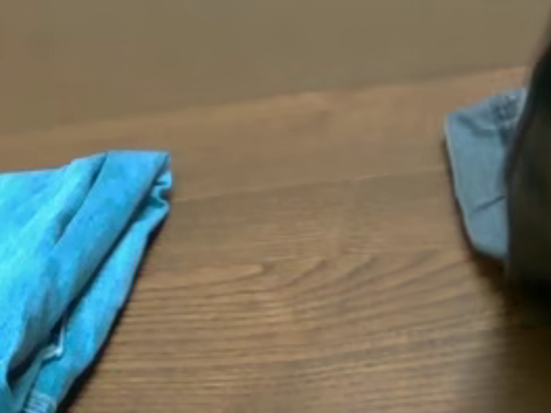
> Camera-to-pixel (218,391) range?
33.4 cm
> Pixel (224,90) — depth?
62.7 cm
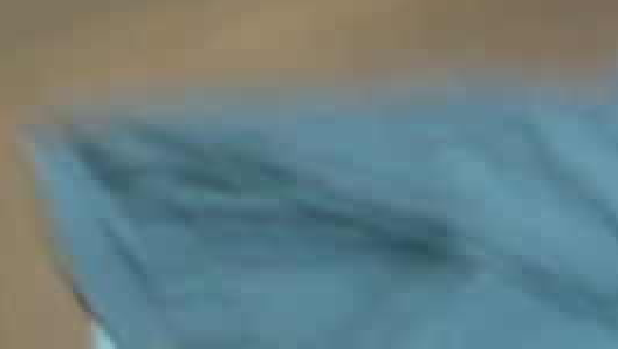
> Camera-to-pixel (548,106) range?
60.1 cm
> Pixel (380,167) — depth?
55.6 cm
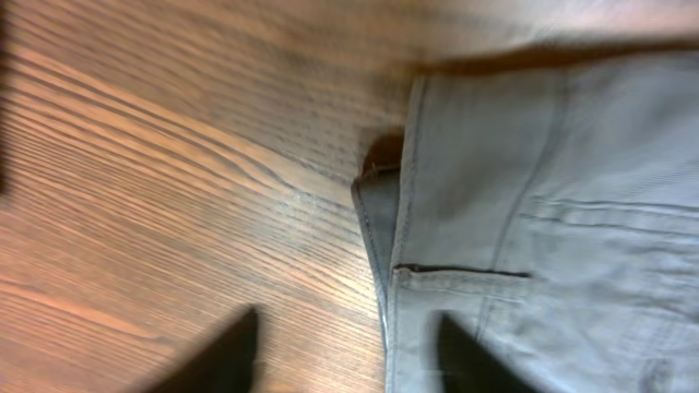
> Camera-to-pixel (581,346) range?
17.3 cm
> Pixel (632,340) — depth?
16.5 cm
